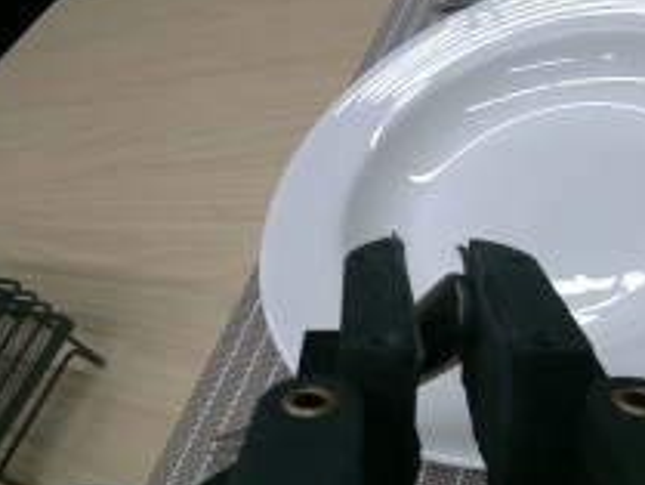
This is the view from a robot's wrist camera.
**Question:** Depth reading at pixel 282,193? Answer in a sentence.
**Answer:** I'd estimate 27.9 cm.

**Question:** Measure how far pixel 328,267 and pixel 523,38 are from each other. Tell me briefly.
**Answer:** Roughly 12.9 cm in a straight line.

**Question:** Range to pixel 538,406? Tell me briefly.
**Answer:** 7.5 cm from the camera.

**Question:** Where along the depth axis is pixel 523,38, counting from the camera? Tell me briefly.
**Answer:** 27.7 cm or so.

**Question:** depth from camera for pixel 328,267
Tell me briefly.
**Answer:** Roughly 24.9 cm.

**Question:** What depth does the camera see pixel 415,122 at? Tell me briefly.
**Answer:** About 28.7 cm.

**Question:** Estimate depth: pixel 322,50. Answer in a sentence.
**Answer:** It's roughly 41.4 cm from the lens.

